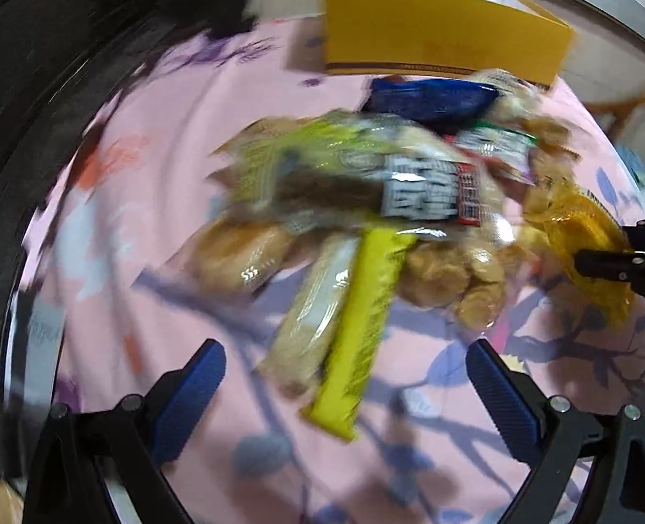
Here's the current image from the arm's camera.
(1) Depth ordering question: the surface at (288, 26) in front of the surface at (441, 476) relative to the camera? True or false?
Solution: False
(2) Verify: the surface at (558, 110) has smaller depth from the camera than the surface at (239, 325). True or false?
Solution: False
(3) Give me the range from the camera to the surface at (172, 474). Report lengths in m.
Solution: 0.141 m
